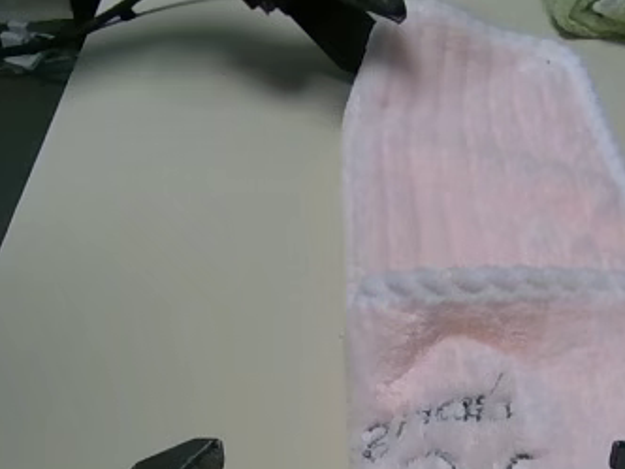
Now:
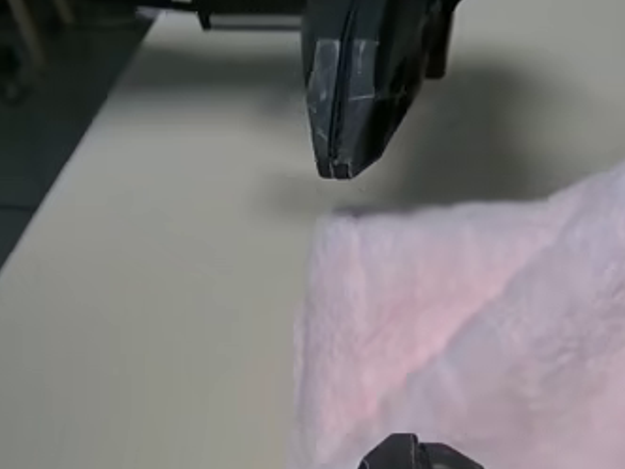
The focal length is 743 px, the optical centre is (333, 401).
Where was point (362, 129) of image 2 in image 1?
moved
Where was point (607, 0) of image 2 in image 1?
[463, 9]
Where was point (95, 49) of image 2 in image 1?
out of view
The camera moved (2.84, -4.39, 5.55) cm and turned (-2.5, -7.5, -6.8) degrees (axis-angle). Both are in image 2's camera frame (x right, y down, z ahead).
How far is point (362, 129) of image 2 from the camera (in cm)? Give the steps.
Same point in image 1: it moved, so can't triangulate
Depth ≈ 17.5 cm
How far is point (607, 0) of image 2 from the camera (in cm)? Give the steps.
Same point in image 1: (463, 9)
Lens distortion: small
With the camera's turn undone = (463, 9) rotated by (2.5, 7.5, 6.8) degrees = (622, -24)
Parallax in y = -24 − 0 = -24 px
Pixels from centre = -24 − 401 = -425 px
Depth = (focal length × move down − pixels from centre × move ahead) / parallax = (743 × (-4.39) − (-425) × 5.55) / (-24) = (-3261.77 − (-2358.75)) / (-24) = -903.02 / (-24) = 37.6 cm
